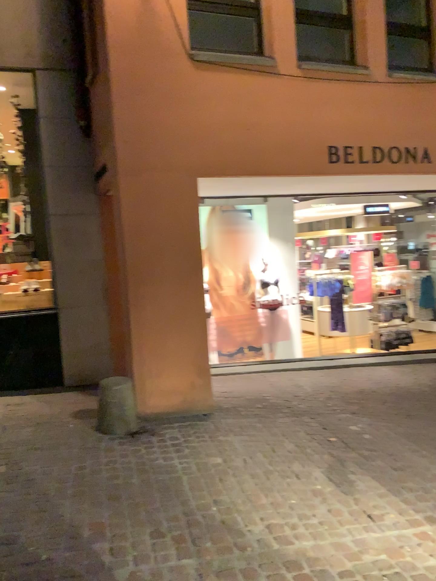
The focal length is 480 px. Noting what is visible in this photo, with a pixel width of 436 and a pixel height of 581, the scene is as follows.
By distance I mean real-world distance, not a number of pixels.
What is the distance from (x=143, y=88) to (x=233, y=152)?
3.24ft

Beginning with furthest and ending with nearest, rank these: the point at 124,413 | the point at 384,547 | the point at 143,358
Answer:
the point at 143,358 → the point at 124,413 → the point at 384,547

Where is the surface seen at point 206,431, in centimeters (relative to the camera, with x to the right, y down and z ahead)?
(-9, 123, 401)

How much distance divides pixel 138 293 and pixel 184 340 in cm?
61

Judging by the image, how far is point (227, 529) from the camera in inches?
103

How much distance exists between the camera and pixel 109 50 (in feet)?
13.4

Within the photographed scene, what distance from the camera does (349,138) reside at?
4926 mm

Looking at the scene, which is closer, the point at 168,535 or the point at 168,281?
the point at 168,535

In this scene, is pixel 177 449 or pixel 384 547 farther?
pixel 177 449

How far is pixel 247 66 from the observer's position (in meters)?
4.50

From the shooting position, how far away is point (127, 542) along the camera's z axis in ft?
8.05

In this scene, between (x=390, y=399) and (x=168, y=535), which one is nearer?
(x=168, y=535)

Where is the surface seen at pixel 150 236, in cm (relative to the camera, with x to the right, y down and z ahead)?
(-59, -43, 426)

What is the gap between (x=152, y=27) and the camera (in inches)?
164

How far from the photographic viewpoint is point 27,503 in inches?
110

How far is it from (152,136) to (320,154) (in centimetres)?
173

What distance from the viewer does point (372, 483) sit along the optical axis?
317 centimetres

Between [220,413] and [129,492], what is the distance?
163 centimetres

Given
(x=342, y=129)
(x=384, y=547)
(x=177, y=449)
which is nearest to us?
(x=384, y=547)

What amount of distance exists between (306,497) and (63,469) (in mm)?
1610

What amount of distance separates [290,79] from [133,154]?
1762mm

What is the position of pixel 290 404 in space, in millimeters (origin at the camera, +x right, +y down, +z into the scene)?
(732, 1191, 4781)

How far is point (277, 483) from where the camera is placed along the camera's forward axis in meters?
3.14
